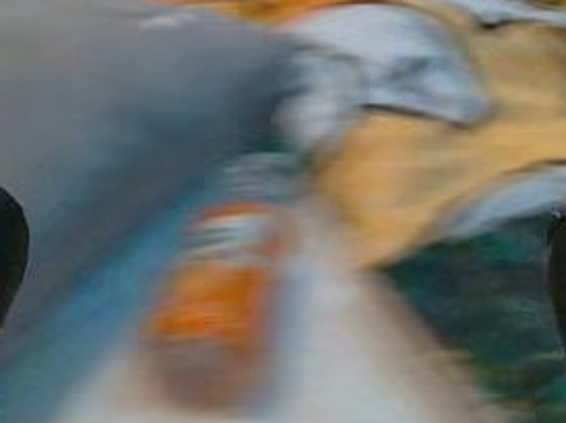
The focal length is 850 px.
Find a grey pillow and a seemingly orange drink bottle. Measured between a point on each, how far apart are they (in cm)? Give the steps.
Grey pillow: pixel (96, 102), depth ~ 41.9 cm
Seemingly orange drink bottle: pixel (207, 329), depth ~ 37.2 cm
Gap in the image plane ~ 11.7 cm
Depth gap = 41.9 - 37.2 = 4.7 cm
Total distance = sqrt(gap in the image plane**2 + depth gap**2) = sqrt(11.7**2 + 4.7**2) = 12.6 cm
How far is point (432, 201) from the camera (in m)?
0.460
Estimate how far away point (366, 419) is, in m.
0.380
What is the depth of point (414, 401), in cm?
38.5
